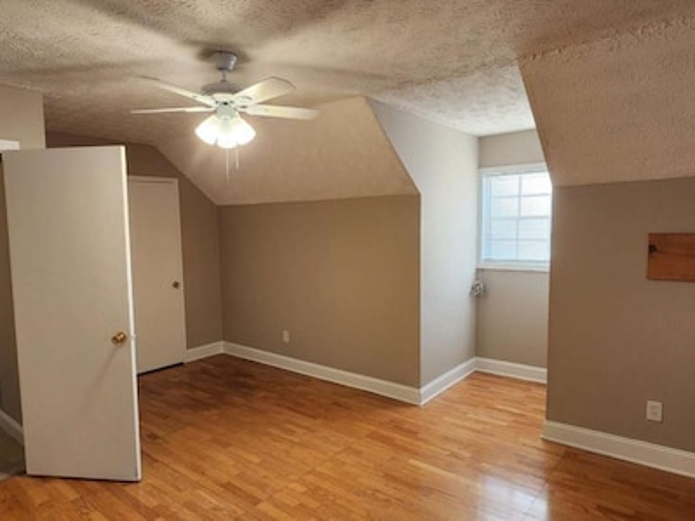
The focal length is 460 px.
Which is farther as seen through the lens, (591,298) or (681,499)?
(591,298)

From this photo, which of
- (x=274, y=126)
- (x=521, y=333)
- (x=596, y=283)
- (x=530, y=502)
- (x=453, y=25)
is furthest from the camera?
(x=521, y=333)

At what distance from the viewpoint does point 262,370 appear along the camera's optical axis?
4.60m

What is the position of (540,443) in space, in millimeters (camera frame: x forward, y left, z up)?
(3082, -1254, -1193)

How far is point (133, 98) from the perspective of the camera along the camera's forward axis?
2.90m

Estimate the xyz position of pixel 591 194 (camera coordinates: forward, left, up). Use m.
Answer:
(2.89, -1.48, 0.40)

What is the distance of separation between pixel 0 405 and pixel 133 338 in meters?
1.63

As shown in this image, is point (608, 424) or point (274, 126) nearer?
point (608, 424)

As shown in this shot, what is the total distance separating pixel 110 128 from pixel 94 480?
105 inches

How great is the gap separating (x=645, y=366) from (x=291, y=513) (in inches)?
86.0

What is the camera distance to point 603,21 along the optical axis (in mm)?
1879

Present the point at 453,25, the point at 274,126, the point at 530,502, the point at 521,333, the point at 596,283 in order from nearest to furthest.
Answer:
1. the point at 453,25
2. the point at 530,502
3. the point at 596,283
4. the point at 274,126
5. the point at 521,333

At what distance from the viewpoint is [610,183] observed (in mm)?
2822

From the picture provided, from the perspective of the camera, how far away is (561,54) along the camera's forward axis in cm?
219

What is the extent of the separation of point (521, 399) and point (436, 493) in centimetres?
162

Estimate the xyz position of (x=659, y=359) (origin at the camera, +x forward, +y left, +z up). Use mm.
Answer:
(2763, -1796, -574)

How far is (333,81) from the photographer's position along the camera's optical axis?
2653 mm

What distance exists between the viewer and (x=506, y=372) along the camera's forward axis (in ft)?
14.5

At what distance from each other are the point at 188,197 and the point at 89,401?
2.69 m

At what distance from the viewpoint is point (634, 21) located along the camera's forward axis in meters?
1.88

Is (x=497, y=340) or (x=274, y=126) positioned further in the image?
(x=497, y=340)

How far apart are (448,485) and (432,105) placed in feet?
7.87

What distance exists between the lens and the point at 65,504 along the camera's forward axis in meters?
2.36
